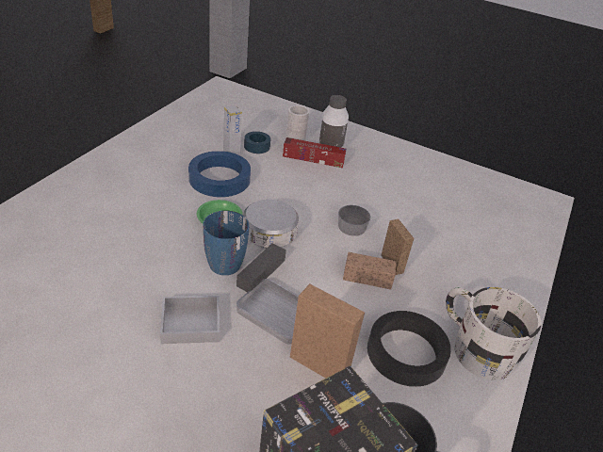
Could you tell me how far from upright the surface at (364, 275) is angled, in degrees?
0 degrees.
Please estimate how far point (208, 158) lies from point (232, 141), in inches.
2 inches.
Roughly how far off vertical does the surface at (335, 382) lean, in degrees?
90 degrees.
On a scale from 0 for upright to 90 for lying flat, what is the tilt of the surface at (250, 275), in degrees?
89 degrees.
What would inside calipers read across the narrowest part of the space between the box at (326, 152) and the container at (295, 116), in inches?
1 inch.
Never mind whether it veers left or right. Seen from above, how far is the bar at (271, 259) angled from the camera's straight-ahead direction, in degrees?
27 degrees.
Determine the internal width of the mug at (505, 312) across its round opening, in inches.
3 inches.
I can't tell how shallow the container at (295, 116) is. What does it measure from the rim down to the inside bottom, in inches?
2 inches.
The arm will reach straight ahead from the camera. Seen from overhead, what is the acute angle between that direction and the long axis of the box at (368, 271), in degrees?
84 degrees.
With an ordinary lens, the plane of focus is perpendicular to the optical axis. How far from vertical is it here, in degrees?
39 degrees.
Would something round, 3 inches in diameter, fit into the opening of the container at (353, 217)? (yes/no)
No.
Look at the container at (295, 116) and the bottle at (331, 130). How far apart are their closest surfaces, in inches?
1 inch.
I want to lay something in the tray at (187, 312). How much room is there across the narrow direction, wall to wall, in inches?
2 inches.
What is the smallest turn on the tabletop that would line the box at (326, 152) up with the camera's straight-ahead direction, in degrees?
84 degrees.
